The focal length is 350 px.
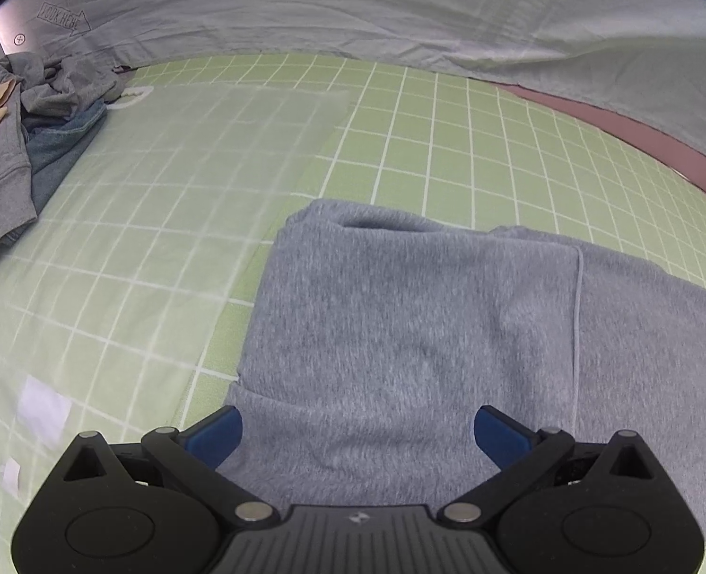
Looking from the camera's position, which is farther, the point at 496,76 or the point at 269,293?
the point at 496,76

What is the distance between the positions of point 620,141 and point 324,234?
0.47 metres

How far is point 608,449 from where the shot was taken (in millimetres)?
68

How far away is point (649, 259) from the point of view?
25.3cm

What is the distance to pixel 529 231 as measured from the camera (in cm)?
23.2

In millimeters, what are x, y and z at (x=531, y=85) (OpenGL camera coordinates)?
(231, 273, -365)

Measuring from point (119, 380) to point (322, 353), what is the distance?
0.14 metres

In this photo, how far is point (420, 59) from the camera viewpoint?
1.241ft

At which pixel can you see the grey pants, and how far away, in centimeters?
(406, 336), 17.8 centimeters

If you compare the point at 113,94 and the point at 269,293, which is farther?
the point at 113,94

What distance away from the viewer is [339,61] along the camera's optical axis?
1.271ft

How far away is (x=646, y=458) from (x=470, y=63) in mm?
458

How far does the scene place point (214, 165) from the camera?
0.28m

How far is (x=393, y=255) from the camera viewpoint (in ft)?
0.59

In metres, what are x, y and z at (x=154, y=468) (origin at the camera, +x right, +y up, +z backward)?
(-0.055, -0.048, -0.075)

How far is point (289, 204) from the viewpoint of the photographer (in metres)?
0.25

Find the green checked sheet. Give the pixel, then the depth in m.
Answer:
[453, 137], 0.309 m

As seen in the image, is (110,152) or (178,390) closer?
(178,390)

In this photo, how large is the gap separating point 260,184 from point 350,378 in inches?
6.88
